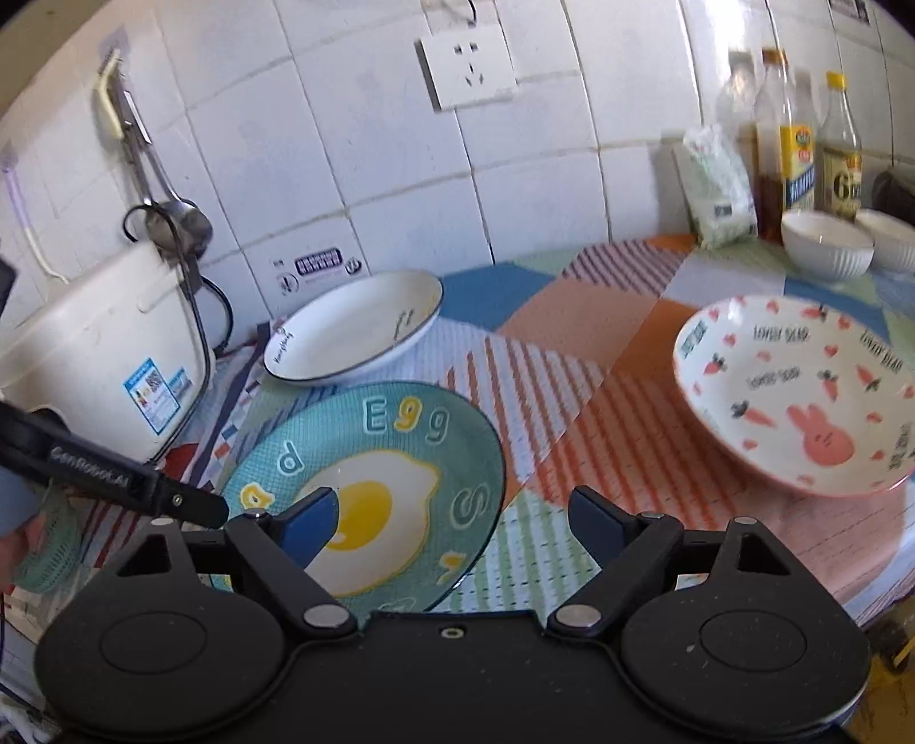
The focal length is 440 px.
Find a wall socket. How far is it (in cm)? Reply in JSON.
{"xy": [468, 63], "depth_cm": 35.0}
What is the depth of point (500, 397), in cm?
32.1
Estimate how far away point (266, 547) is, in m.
0.077
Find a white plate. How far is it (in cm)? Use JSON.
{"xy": [363, 324], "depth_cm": 46.1}
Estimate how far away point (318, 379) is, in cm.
36.2
